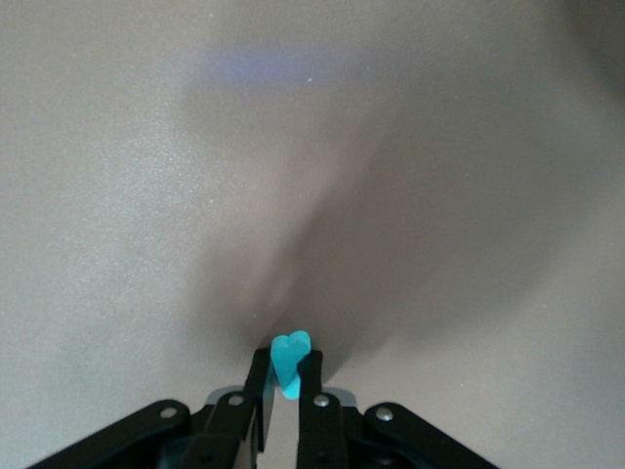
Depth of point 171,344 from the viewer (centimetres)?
Approx. 15.4 cm.
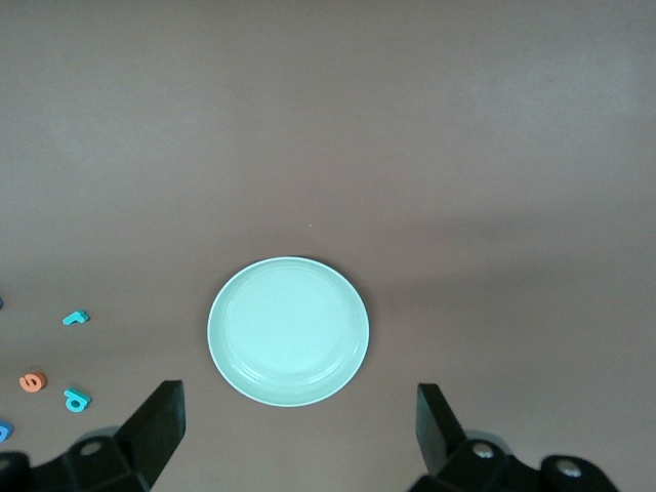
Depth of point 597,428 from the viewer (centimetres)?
Approx. 55.4 cm.
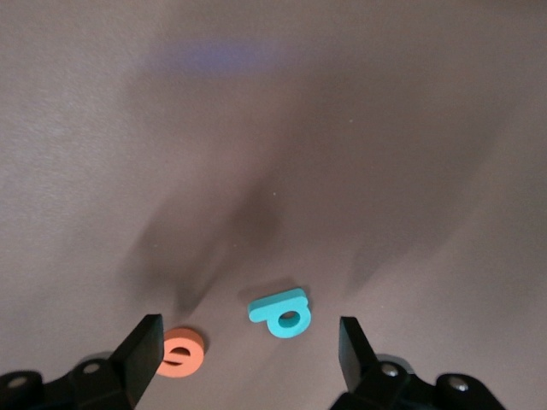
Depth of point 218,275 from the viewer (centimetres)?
Approx. 16.8 cm.
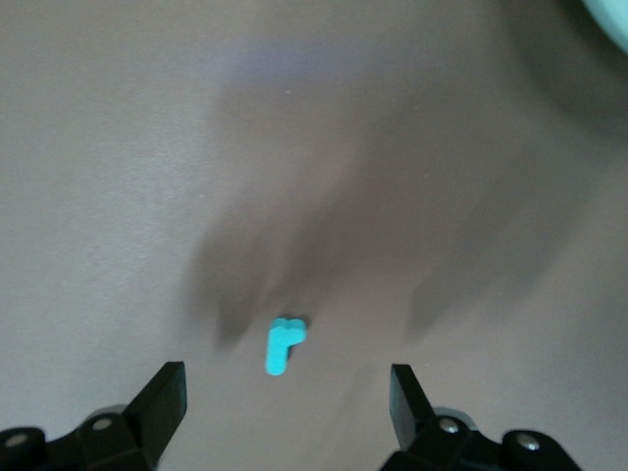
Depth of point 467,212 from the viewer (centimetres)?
Approx. 16.9 cm.
